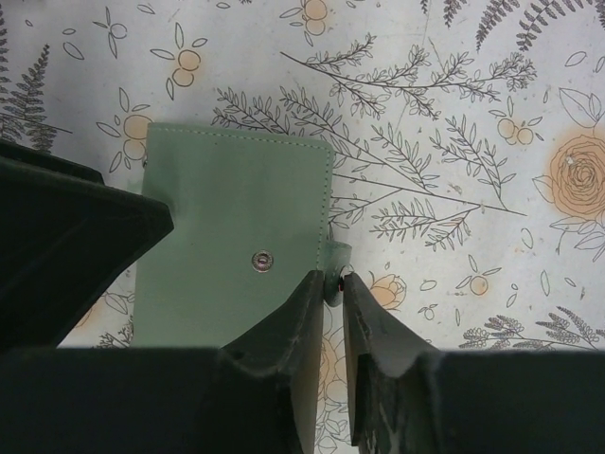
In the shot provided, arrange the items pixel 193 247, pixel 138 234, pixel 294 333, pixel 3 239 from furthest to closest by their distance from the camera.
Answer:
pixel 193 247 > pixel 138 234 > pixel 3 239 > pixel 294 333

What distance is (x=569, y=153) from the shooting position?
7.55 inches

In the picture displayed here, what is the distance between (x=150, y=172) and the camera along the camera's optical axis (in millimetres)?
172

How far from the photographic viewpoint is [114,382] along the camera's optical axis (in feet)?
0.109

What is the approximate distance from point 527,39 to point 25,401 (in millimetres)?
228

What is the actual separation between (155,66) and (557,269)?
0.695 ft

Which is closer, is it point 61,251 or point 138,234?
point 61,251

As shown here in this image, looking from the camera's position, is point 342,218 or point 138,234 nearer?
point 138,234

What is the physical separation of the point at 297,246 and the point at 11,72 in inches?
5.57

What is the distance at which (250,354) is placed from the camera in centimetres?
7.6

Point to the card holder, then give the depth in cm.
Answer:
(233, 218), 17.1 cm

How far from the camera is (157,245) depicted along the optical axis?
172 millimetres

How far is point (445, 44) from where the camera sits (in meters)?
0.188

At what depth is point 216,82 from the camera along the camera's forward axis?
185mm

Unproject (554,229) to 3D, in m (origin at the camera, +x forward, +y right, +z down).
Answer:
(0.193, 0.125, 0.001)

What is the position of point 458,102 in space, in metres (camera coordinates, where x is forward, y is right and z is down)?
(0.189, 0.074, -0.059)

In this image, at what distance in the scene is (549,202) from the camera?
19.2 cm
